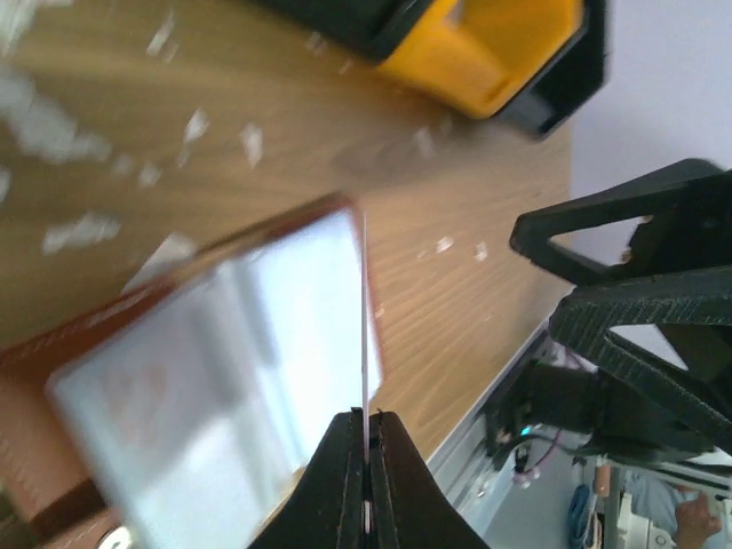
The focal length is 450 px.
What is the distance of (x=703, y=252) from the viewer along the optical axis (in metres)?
0.175

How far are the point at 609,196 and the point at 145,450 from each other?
179 millimetres

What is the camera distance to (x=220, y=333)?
0.495 feet

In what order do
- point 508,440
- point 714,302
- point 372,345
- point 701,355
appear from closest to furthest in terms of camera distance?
point 714,302
point 701,355
point 372,345
point 508,440

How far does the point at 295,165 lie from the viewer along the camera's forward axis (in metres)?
0.189

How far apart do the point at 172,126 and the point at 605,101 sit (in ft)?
2.063

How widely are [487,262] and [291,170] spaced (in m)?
0.232

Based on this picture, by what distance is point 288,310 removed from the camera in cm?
17.7

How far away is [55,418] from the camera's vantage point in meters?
0.116

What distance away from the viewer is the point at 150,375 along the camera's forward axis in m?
0.126

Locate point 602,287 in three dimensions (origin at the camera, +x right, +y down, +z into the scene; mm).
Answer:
(70, 2, 131)

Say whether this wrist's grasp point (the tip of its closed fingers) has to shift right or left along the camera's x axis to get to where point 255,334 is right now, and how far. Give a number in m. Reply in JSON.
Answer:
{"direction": "left", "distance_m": 0.040}

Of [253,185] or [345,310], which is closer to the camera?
[253,185]

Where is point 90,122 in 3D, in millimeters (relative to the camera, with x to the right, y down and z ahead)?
(-76, -43, 123)

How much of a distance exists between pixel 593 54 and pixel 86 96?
13.92 inches

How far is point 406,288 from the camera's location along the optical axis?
0.269m

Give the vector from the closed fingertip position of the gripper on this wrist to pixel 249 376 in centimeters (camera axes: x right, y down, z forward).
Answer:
(-4.2, 0.1, 6.6)

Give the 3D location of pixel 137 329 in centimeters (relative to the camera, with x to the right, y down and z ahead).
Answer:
(-6.3, 1.4, 12.4)

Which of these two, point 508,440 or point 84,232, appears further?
point 508,440

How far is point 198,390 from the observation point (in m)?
0.142

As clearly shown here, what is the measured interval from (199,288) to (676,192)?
174mm

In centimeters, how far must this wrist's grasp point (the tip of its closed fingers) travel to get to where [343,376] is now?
11.4

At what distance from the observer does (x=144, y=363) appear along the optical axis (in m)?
0.125

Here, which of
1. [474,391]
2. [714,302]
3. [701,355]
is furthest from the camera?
[474,391]

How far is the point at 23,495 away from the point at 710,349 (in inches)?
8.59

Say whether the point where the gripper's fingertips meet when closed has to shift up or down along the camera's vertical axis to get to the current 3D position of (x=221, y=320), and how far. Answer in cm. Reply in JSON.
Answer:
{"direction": "up", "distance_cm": 2.0}

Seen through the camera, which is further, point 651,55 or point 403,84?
point 651,55
